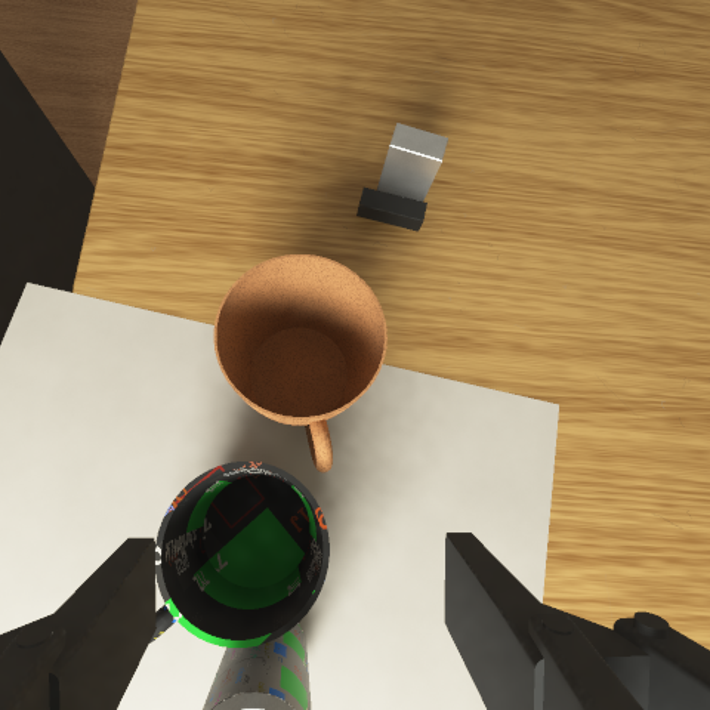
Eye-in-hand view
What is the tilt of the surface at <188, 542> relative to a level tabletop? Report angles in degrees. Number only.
87
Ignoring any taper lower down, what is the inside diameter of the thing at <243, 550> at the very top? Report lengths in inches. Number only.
3.3
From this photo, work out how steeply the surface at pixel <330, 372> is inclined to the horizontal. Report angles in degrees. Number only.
0
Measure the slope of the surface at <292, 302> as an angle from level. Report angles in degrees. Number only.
85
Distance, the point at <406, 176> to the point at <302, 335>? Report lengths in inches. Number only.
6.0
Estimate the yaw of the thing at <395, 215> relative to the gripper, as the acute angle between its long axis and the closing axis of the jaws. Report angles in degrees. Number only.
14
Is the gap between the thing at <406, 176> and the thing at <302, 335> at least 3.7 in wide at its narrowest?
yes
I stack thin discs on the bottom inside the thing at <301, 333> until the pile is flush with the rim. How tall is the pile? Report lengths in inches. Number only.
4.2
